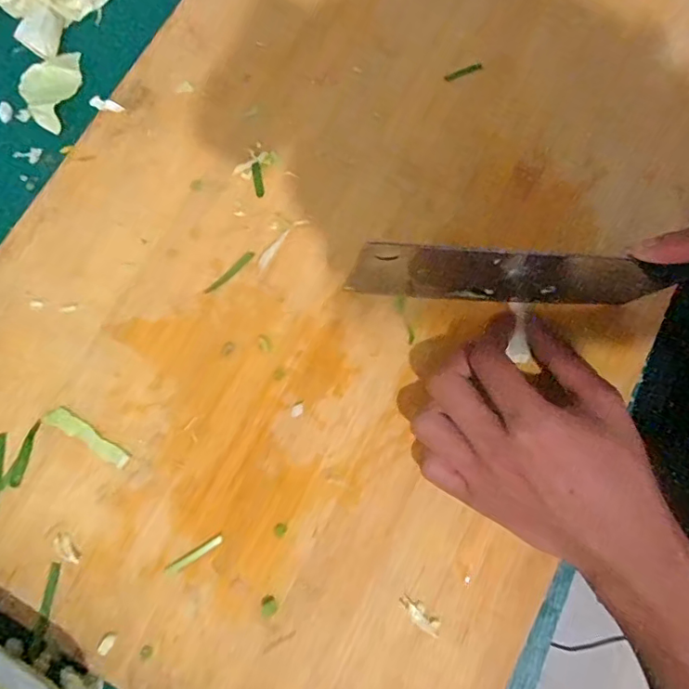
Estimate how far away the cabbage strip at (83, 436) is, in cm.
32.1
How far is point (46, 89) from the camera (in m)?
0.389
